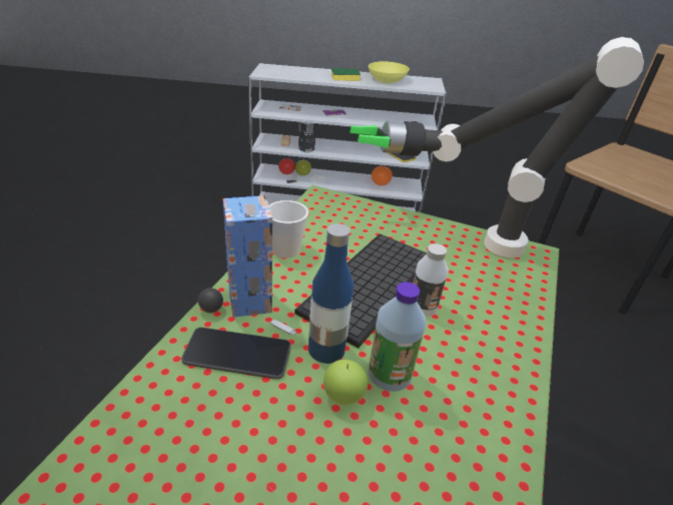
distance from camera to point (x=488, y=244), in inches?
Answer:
41.0
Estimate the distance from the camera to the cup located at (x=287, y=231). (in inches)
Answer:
36.2
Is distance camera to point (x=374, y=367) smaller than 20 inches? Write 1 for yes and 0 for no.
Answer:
0
